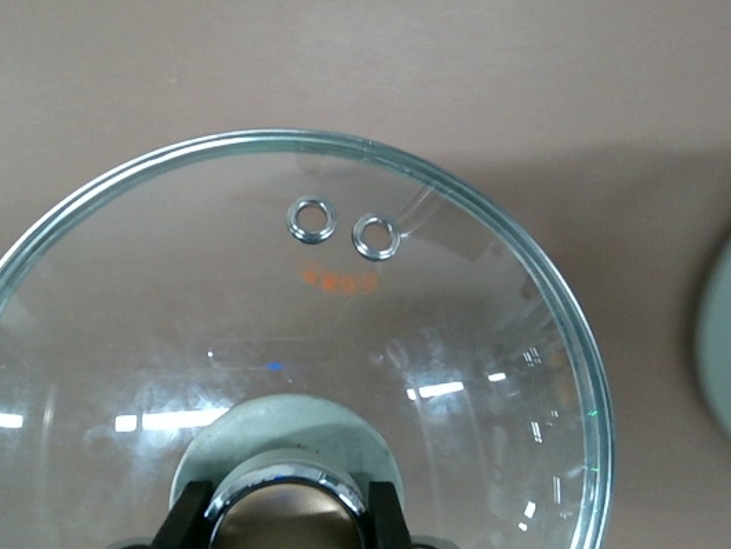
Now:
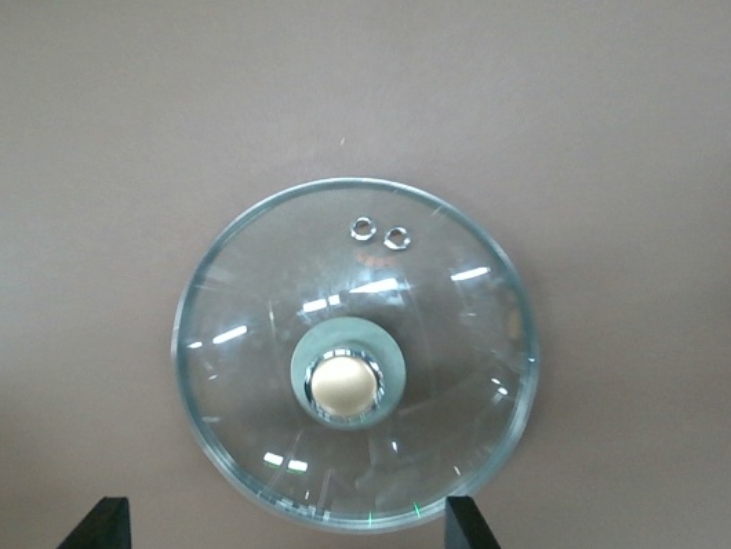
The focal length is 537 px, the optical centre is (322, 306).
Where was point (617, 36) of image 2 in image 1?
[445, 12]
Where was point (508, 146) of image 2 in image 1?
[327, 110]
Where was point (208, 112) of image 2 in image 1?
[49, 27]
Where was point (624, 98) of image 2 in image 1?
[443, 79]
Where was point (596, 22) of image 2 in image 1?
out of view
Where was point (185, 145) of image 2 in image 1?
[27, 57]
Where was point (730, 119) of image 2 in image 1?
[541, 119]
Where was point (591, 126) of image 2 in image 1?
[408, 102]
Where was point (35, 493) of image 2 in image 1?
out of view
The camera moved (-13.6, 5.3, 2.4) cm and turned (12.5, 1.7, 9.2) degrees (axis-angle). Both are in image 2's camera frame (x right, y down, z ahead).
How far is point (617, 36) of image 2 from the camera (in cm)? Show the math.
In image 1: (445, 12)
Lens distortion: small
Without the rotation = (445, 12) rotated by (-12.5, -1.7, -9.2) degrees = (383, 138)
Shift in x = 383 − 617 = -234 px
Pixels from centre = 383 − 322 = 61 px
Depth = (focal length × move right − pixels from centre × move ahead) / shift = (537 × (-13.6) − 61 × 2.4) / (-234) = (-7303.2 − 146.4) / (-234) = -7449.6 / (-234) = 31.8 cm
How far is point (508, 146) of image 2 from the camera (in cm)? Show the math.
In image 1: (327, 110)
Lens distortion: small
Without the rotation = (327, 110) rotated by (-12.5, -1.7, -9.2) degrees = (291, 237)
Shift in x = 291 − 508 = -217 px
Pixels from centre = 291 − 322 = -31 px
Depth = (focal length × move right − pixels from centre × move ahead) / shift = (537 × (-13.6) − (-31) × 2.4) / (-217) = (-7303.2 − (-74.4)) / (-217) = -7228.8 / (-217) = 33.3 cm
